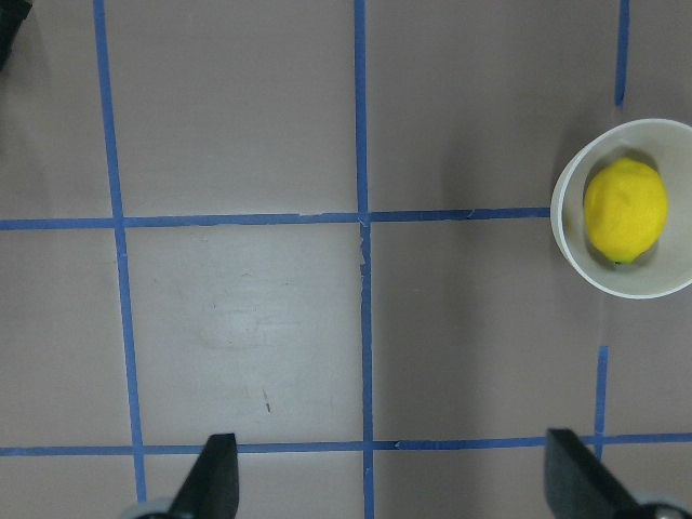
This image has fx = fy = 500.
| depth of the bowl at pixel (649, 283) | 44.9 cm |
| more distant: point (120, 446) or the lemon at pixel (624, 211) | Point (120, 446) |
| camera range to point (92, 269) | 49.9 cm |
| point (172, 143) camera depth | 48.1 cm |
